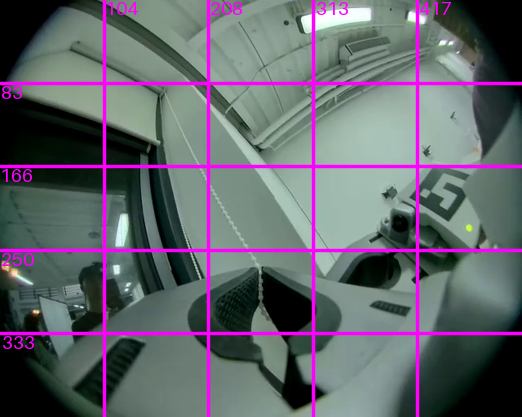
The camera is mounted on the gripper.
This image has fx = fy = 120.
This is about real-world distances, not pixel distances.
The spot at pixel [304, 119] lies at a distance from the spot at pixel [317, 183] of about 1146 mm.
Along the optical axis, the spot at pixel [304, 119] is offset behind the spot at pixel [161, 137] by 1322 mm.
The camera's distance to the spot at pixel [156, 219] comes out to 273 mm.
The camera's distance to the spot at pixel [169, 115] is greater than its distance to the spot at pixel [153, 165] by 113 mm.
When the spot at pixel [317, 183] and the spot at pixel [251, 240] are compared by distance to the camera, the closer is the spot at pixel [251, 240].
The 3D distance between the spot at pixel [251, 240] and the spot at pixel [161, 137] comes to 597 mm.
